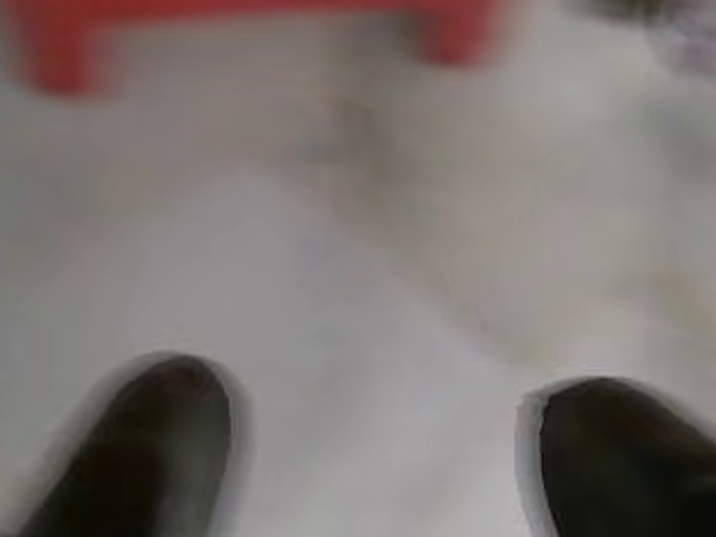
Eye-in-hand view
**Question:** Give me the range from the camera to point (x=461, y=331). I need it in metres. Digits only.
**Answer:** 0.637

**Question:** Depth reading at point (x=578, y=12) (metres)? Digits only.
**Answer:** 0.711

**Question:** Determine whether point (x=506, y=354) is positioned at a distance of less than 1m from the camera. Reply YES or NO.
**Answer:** YES

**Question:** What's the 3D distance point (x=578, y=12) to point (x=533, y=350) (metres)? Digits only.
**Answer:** 0.258

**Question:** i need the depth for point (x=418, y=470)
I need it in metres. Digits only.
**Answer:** 0.618

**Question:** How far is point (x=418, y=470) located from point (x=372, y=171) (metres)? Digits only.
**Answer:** 0.210

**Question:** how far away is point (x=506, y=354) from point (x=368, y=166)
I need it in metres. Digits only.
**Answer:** 0.163

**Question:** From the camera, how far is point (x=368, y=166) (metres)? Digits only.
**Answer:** 0.650

